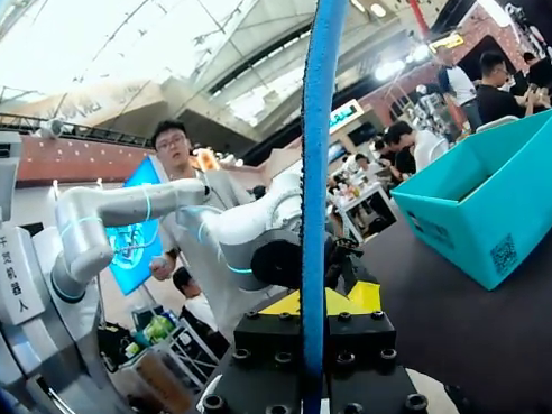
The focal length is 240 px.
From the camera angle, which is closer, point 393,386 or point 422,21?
point 393,386

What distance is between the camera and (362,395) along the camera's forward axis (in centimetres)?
4.7

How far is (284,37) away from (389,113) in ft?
11.963

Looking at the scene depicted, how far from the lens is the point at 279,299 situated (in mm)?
835

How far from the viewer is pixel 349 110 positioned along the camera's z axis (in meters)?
6.424

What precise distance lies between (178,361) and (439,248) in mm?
2115

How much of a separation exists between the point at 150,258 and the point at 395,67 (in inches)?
276.05

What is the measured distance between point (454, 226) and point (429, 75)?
6.617m

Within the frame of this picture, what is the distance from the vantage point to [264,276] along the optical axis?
0.275 meters

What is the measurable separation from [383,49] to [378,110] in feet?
6.089

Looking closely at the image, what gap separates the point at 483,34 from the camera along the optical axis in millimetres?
2815

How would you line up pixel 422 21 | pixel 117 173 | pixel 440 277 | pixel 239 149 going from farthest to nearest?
1. pixel 239 149
2. pixel 422 21
3. pixel 117 173
4. pixel 440 277

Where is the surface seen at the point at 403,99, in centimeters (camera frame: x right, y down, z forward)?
(341.7, -302.6, 535.8)

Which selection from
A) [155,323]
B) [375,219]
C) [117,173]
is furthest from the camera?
[117,173]

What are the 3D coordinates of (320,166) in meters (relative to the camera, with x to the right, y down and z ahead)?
(0.012, -0.011, 0.064)

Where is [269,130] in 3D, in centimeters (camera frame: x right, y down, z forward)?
(-24.6, -243.6, 733.4)

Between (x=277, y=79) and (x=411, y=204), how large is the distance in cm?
679.4

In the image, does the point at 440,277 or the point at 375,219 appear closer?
the point at 440,277

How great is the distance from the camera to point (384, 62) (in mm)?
5280

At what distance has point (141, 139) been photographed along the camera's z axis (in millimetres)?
4879

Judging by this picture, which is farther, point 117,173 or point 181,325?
point 117,173

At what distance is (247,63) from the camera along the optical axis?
531.6cm

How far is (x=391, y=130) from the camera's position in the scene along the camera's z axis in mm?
1995
